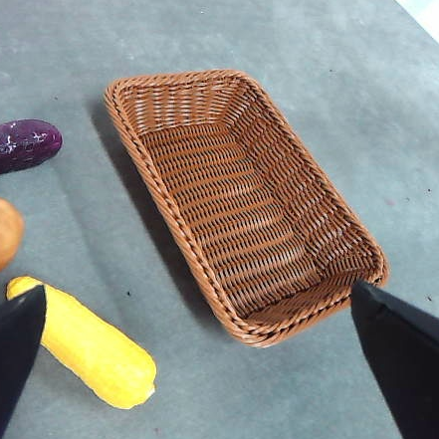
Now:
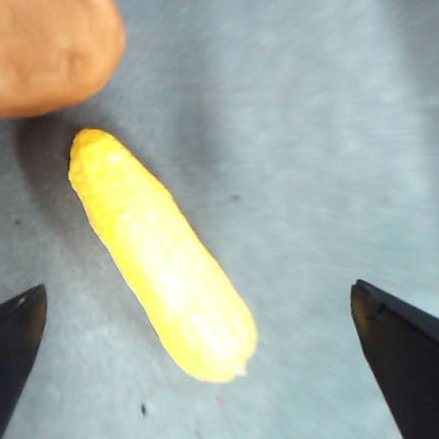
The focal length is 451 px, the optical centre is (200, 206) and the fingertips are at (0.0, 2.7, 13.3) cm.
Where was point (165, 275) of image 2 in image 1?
[80, 341]
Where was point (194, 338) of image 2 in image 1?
[109, 374]
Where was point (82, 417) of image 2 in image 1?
out of view
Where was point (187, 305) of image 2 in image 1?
[99, 354]
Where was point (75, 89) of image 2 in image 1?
out of view
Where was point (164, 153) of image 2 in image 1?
[71, 281]
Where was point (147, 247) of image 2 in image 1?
[65, 328]
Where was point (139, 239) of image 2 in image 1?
[59, 326]
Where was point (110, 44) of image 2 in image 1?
[13, 224]
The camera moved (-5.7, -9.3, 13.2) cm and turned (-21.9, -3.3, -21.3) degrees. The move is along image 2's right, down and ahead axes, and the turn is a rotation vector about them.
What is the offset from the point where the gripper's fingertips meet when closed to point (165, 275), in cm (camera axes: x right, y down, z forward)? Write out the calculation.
Same point in image 1: (80, 341)
Lens distortion: small
Corrected for the turn = (80, 341) rotated by (21.9, 3.3, 21.3) degrees = (101, 122)
Shift in y = 122 − 275 = -153 px
Pixels from centre = 122 − 206 = -84 px
Depth = (focal length × move down − pixels from centre × move ahead) ÷ shift = (451 × (-9.3) − (-84) × 13.2) ÷ (-153) = (-4194.3 − (-1108.8)) ÷ (-153) = -3085.5 ÷ (-153) = 20.2 cm
Right of the camera = (x − centre x) × depth ÷ focal length = (165 − 200) × 20.2 ÷ 451 = -1.6 cm
Down from the camera = (y − centre y) × depth ÷ focal length = (275 − 206) × 20.2 ÷ 451 = 3.1 cm
Offset = (right, down, depth) − fingertips = (-1.6, 3.1, 20.2) − (0.0, 2.7, 13.3) = (-1.6, 0.4, 6.9) cm
Between the fingers? no
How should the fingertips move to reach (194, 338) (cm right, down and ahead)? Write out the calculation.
Same point in image 1: (109, 374)
Lens distortion: small
Corrected for the turn = (109, 374) rotated by (21.9, 3.3, 21.3) degrees = (119, 161)
Shift in y = 161 − 338 = -177 px
Pixels from centre = 161 − 206 = -45 px
Depth = (focal length × move down − pixels from centre × move ahead) ÷ shift = (451 × (-9.3) − (-45) × 13.2) ÷ (-177) = (-4194.3 − (-594)) ÷ (-177) = -3600.3 ÷ (-177) = 20.3 cm
Right of the camera = (x − centre x) × depth ÷ focal length = (194 − 200) × 20.3 ÷ 451 = -0.3 cm
Down from the camera = (y − centre y) × depth ÷ focal length = (338 − 206) × 20.3 ÷ 451 = 5.9 cm
Offset = (right, down, depth) − fingertips = (-0.3, 5.9, 20.3) − (0.0, 2.7, 13.3) = (-0.3, 3.2, 7.0) cm
Between the fingers? no
